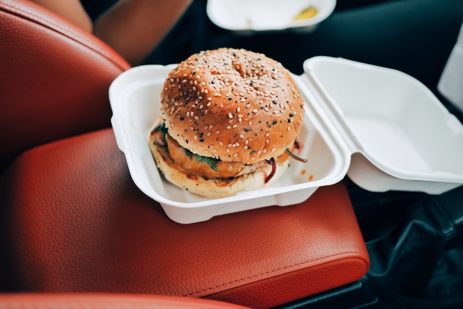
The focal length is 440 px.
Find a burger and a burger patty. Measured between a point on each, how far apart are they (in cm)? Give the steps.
Burger: at (227, 123), depth ≈ 31.9 cm
Burger patty: at (203, 162), depth ≈ 34.9 cm
Difference across the image ≈ 3.5 cm
Depth difference = 34.9 - 31.9 = 3.0 cm
Straight-line distance = √(difference across the image² + depth difference²) = √(3.5² + 3.0²) = 4.6 cm
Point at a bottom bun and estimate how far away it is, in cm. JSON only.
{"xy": [213, 183], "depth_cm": 35.1}
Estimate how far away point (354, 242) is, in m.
0.351
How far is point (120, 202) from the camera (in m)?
0.352
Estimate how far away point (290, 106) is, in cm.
33.9
